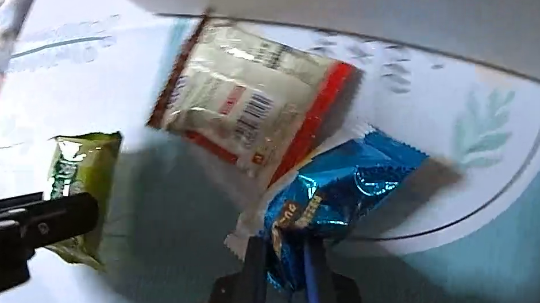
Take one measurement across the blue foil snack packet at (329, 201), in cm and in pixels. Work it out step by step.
Physical span ≈ 2.9 cm
Endpoints: (296, 171), (353, 223)
Span in pixels = √((353 − 296)² + (223 − 171)²) = 77 px
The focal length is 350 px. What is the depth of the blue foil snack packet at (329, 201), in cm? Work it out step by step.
Distance = focal length × physical span ÷ span in pixels = 350 × 2.9 ÷ 77 = 13.2 cm
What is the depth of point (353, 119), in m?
0.171
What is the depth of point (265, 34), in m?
0.193
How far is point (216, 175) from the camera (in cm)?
18.4
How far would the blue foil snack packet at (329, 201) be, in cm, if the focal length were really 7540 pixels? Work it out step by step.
Distance = focal length × physical span ÷ span in pixels = 7540 × 2.9 ÷ 77 = 284.0 cm
